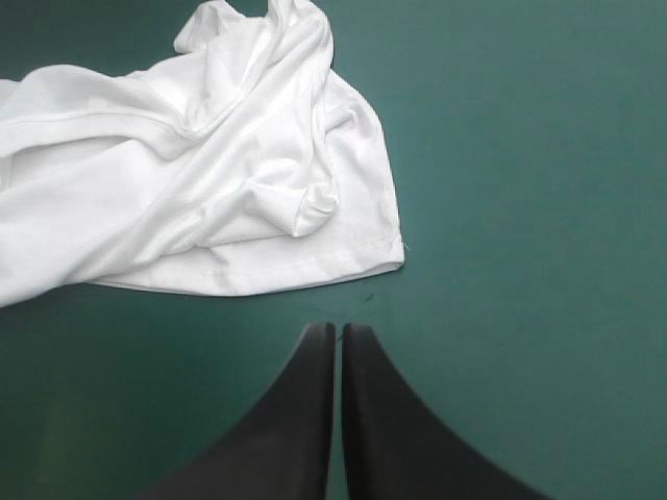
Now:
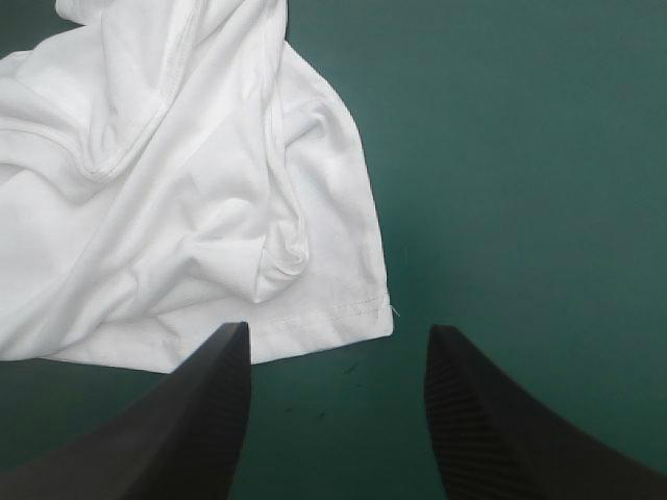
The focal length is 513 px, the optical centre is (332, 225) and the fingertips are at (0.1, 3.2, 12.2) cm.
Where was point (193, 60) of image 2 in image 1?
[265, 72]
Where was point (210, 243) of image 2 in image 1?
[263, 185]
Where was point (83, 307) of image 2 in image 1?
[154, 235]
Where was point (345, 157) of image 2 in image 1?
[370, 139]
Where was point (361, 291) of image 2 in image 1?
[378, 232]
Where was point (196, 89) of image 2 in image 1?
[266, 88]
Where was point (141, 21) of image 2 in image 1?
[234, 45]
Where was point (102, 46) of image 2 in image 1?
[204, 61]
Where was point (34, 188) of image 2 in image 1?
[136, 150]
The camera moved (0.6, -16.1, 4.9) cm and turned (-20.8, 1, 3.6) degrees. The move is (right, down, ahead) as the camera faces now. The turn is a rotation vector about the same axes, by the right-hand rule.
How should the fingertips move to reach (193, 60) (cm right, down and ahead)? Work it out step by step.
Same point in image 1: (265, 72)
Lens distortion: small
With the camera's turn undone = (265, 72) rotated by (20.8, -1, -3.6) degrees = (223, -162)
Disparity in y = -162 - 60 = -222 px
Pixels from centre = -162 - 225 = -387 px
Depth = (focal length * move down - pixels from centre * move ahead) / disparity = (513 * (-16.1) - (-387) * 4.9) / (-222) = (-8259.3 - (-1896.3)) / (-222) = -6363 / (-222) = 28.7 cm
Right of the camera = (x - centre x) * depth / focal length = (193 - 332) * 28.7 / 513 = -7.8 cm
Down from the camera = (y - centre y) * depth / focal length = (60 - 225) * 28.7 / 513 = -9.2 cm
Offset = (right, down, depth) - fingertips = (-7.8, -9.2, 28.7) - (0.1, 3.2, 12.2) = (-7.9, -12.4, 16.5) cm
Between the fingers? no
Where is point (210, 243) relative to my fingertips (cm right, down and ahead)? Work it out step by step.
Same point in image 1: (263, 185)
Lens distortion: small
With the camera's turn undone = (263, 185) rotated by (20.8, -1, -3.6) degrees = (237, -12)
Disparity in y = -12 - 243 = -255 px
Pixels from centre = -12 - 225 = -237 px
Depth = (focal length * move down - pixels from centre * move ahead) / disparity = (513 * (-16.1) - (-237) * 4.9) / (-255) = (-8259.3 - (-1161.3)) / (-255) = -7098 / (-255) = 27.8 cm
Right of the camera = (x - centre x) * depth / focal length = (210 - 332) * 27.8 / 513 = -6.6 cm
Down from the camera = (y - centre y) * depth / focal length = (243 - 225) * 27.8 / 513 = 1.0 cm
Offset = (right, down, depth) - fingertips = (-6.6, 1.0, 27.8) - (0.1, 3.2, 12.2) = (-6.7, -2.2, 15.6) cm
Between the fingers? no
